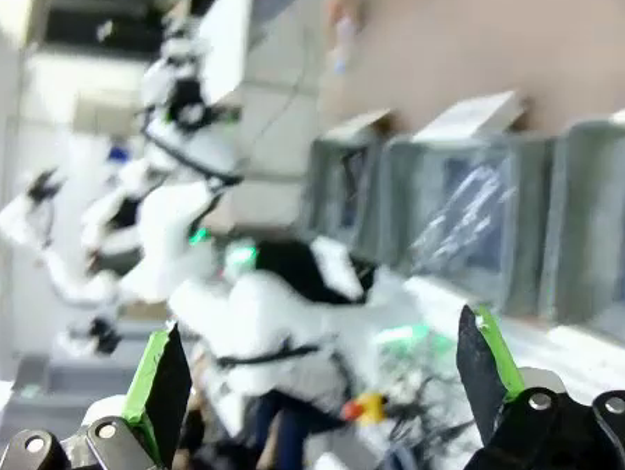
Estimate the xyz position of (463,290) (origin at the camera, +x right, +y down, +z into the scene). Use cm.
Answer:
(21.7, 8.0, 71.0)

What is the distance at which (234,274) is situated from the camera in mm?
2119

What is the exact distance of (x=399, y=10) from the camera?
92.4 cm

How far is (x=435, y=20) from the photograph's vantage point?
32.08 inches

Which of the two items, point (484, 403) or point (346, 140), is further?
point (346, 140)

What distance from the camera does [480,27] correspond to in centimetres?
71.5

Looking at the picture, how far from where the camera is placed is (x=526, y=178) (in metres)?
0.543

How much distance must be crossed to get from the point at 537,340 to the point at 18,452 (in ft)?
2.156

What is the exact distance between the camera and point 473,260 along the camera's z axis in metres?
0.723

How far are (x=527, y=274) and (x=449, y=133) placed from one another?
20.6cm

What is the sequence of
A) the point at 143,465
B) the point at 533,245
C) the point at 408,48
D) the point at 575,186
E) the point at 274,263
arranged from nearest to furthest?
the point at 143,465, the point at 575,186, the point at 533,245, the point at 408,48, the point at 274,263

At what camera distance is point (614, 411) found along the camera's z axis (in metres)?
0.090

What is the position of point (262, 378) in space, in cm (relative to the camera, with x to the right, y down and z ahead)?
(-10.2, 29.3, 101.4)

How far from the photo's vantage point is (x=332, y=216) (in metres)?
1.116

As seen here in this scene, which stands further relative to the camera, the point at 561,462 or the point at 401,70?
the point at 401,70

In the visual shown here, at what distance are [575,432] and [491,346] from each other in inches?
1.31

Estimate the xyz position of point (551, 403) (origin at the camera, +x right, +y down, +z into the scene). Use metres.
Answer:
(0.051, 0.037, 0.098)

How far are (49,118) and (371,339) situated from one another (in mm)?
5396

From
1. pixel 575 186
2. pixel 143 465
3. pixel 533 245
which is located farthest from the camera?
pixel 533 245

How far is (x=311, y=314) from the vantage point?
104.8cm

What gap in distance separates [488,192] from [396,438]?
25.16 inches

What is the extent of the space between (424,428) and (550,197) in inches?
24.81

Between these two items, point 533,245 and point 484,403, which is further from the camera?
point 533,245
